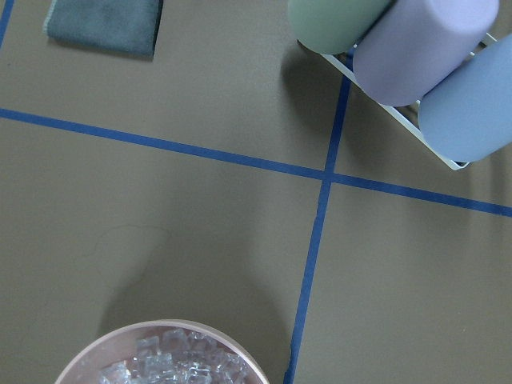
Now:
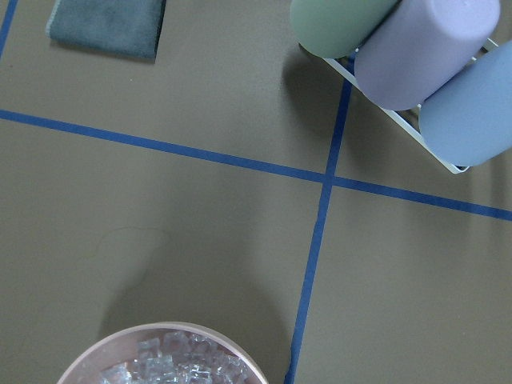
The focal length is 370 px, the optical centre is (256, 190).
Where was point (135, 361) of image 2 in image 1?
[135, 359]
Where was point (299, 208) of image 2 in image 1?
[298, 205]
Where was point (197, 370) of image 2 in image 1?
[196, 367]
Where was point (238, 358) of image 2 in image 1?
[238, 356]
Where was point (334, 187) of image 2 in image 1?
[333, 184]
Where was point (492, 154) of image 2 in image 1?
[491, 149]
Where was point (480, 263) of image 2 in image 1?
[480, 260]
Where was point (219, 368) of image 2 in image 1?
[219, 366]
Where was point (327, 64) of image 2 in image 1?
[326, 60]
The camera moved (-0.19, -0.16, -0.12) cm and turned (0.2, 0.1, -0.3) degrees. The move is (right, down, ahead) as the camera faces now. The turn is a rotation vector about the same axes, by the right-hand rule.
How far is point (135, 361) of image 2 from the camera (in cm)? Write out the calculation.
Match in image 1: (135, 359)
Lens distortion: small
With the camera's turn undone = (135, 359) rotated by (-0.2, -0.1, 0.3) degrees = (133, 360)
Parallax in x = 133 - 135 = -2 px, too small to triangulate
Depth ≈ 35.4 cm
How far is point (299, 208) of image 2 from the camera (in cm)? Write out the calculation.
Match in image 1: (298, 205)
Lens distortion: small
With the camera's turn undone = (298, 205) rotated by (-0.2, -0.1, 0.3) degrees = (297, 207)
Parallax in x = 297 - 299 = -2 px, too small to triangulate
Depth ≈ 39.4 cm
